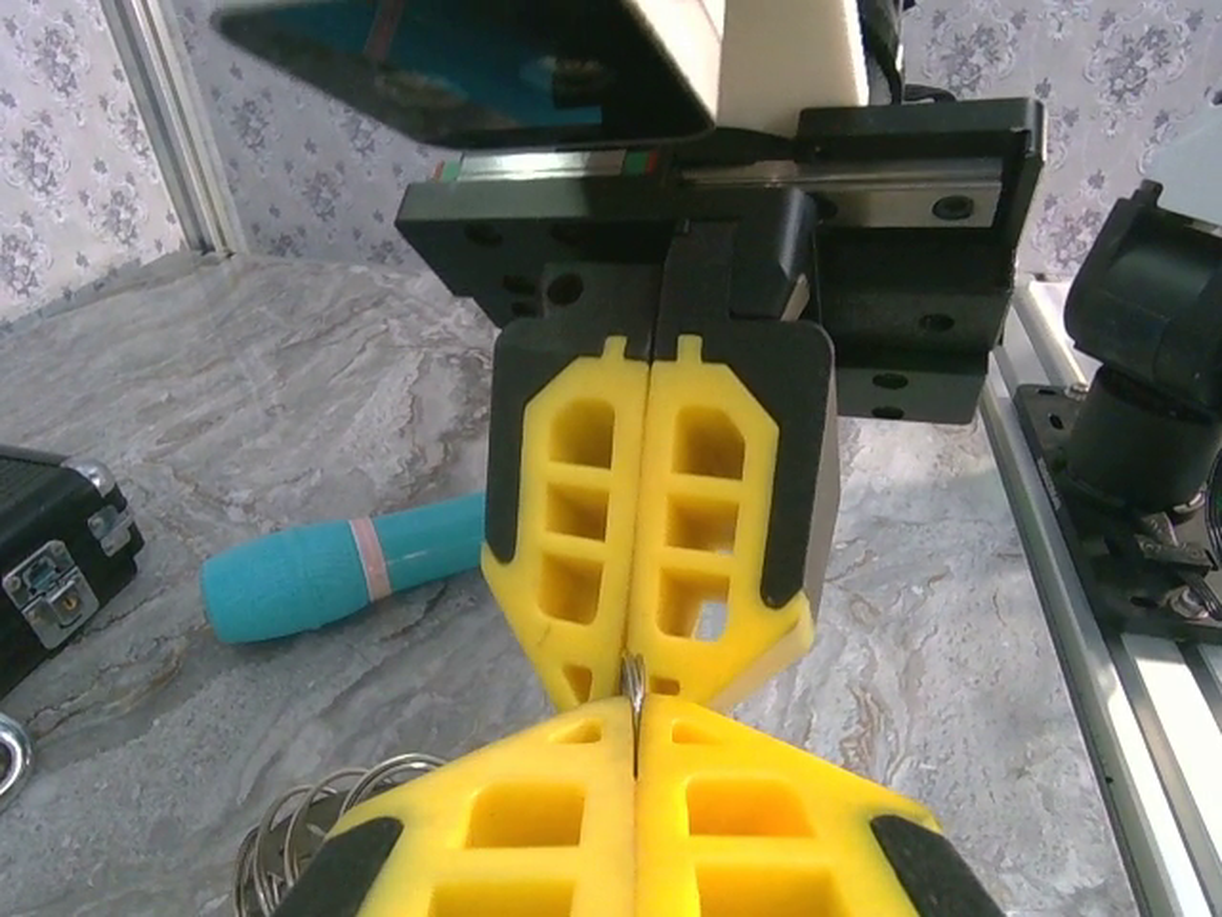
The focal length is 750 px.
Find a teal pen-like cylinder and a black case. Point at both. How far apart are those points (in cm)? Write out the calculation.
Teal pen-like cylinder: pixel (302, 577), depth: about 30.4 cm
Black case: pixel (69, 535), depth: about 30.9 cm
Gap in the image plane: about 10.1 cm
Depth gap = 30.9 - 30.4 = 0.5 cm
Straight-line distance = sqrt(gap in the image plane^2 + depth gap^2) = sqrt(10.1^2 + 0.5^2) = 10.1 cm
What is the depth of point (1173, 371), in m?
0.313
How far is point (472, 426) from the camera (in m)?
0.458
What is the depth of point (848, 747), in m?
0.279
